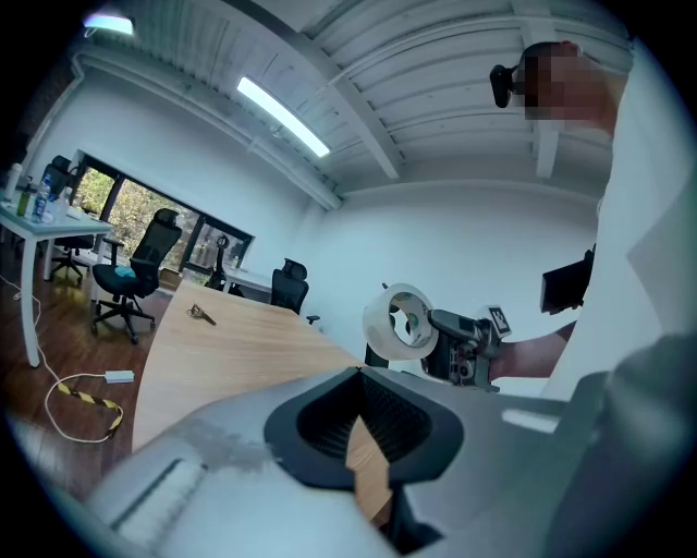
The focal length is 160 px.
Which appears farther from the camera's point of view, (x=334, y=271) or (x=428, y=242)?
(x=334, y=271)

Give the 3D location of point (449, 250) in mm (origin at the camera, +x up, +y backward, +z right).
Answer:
(290, -1366, 900)

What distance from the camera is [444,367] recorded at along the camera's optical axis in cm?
24.4

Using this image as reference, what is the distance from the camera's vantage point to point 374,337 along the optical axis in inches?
9.05

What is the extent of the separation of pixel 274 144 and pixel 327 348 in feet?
8.260

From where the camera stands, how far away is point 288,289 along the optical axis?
63.81 inches

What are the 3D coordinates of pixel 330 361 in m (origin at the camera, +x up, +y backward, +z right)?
(-0.326, -0.633, -0.084)

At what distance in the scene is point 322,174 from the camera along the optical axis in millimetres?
2698

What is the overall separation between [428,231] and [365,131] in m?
1.232

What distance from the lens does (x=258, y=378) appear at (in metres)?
0.342

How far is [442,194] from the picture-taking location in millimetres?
1549

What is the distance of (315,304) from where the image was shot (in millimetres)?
2213

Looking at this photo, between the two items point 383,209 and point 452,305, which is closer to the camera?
point 452,305

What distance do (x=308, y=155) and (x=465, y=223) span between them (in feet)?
8.444

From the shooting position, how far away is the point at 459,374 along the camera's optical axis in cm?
22.5

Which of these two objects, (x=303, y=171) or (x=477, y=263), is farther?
(x=303, y=171)

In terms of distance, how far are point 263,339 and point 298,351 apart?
0.146 m

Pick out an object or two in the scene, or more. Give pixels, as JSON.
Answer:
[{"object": "tape roll", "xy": [405, 319]}]
